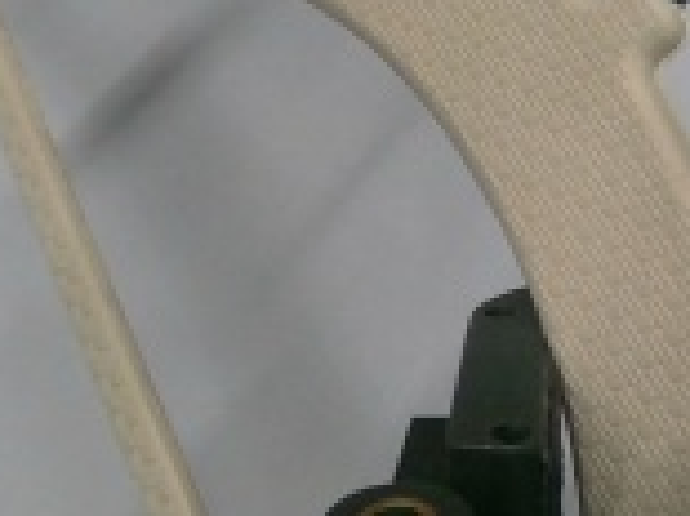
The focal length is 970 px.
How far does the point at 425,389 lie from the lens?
0.462ft

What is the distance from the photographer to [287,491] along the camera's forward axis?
13.7cm

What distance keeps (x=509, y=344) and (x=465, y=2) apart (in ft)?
0.099

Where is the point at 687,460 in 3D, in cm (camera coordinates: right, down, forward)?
(2.8, 1.6, 7.4)

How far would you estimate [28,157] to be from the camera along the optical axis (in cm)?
16.0

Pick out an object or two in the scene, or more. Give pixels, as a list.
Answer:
- cream plastic hanger (576, 153)

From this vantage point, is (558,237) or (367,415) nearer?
(558,237)

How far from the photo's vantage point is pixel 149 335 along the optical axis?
151mm

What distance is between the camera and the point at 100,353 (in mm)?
148

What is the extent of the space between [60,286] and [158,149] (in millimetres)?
27

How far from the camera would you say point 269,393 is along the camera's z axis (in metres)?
0.144

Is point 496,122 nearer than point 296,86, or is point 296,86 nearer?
point 496,122

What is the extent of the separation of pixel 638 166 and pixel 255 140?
3.70 inches

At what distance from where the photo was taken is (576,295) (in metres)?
0.079

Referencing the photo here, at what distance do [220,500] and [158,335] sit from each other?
0.027 meters

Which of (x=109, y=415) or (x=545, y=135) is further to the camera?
(x=109, y=415)

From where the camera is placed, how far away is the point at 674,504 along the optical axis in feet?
0.244

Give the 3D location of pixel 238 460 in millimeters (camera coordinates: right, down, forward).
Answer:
(-14, 29, 140)
